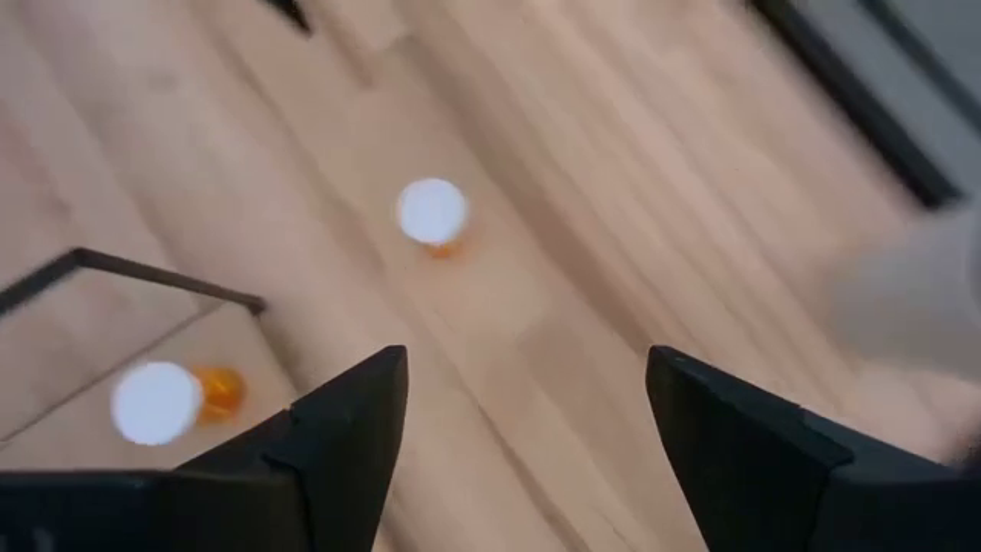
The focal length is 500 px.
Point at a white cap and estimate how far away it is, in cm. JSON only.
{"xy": [158, 393], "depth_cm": 27.2}
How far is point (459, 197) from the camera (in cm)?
33.7
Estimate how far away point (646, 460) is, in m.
0.377
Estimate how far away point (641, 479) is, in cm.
37.5
